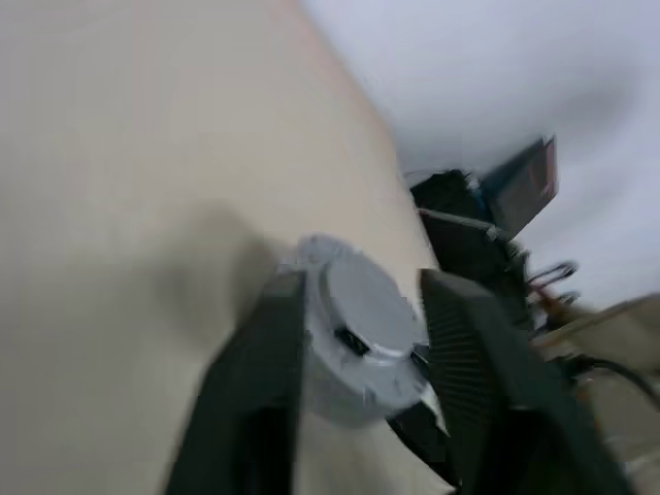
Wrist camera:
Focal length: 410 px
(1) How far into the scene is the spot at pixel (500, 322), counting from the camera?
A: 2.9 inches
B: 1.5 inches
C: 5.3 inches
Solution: A
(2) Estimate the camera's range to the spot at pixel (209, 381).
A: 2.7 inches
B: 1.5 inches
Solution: A
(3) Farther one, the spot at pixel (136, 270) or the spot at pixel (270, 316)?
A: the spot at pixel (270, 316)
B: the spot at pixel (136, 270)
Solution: B
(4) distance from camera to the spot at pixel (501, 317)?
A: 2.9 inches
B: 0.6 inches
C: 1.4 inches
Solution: A
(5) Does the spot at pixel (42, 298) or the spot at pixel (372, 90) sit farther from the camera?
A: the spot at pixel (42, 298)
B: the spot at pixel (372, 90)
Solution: B
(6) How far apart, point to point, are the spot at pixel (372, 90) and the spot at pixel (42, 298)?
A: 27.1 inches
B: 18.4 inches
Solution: A
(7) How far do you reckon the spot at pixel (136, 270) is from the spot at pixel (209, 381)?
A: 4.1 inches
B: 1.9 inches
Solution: A
